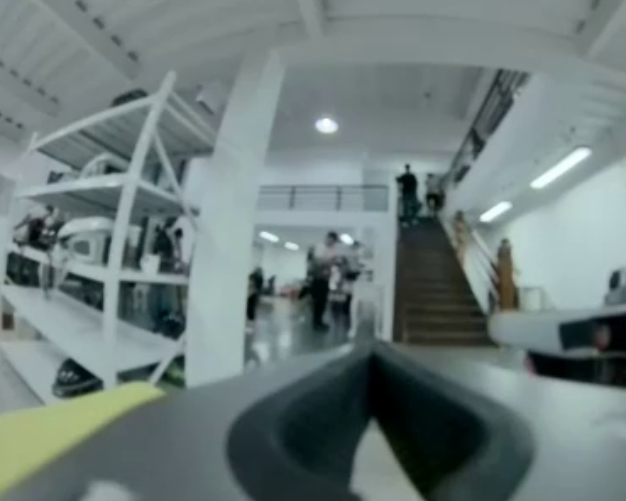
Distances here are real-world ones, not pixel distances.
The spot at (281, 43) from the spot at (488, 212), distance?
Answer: About 16.9 ft
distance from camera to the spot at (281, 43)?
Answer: About 4.9 ft
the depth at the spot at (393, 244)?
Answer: About 9.9 ft
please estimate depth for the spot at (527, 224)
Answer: About 12.8 ft
